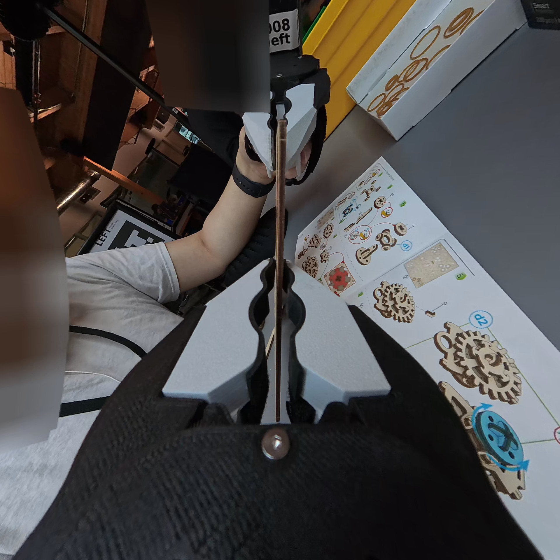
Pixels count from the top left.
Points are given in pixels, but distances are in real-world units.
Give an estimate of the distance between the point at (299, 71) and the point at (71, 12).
I'd say 566.8cm.

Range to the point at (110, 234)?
About 86.4cm.

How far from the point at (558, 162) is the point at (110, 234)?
Estimated: 107.4cm.

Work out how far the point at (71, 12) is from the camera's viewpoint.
The camera is 335.7cm from the point at (71, 12).

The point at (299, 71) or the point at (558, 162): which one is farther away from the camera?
The point at (299, 71) is farther.

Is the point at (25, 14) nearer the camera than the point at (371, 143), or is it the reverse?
The point at (371, 143), I think.

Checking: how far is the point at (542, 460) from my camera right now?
Roughly 9.3cm.

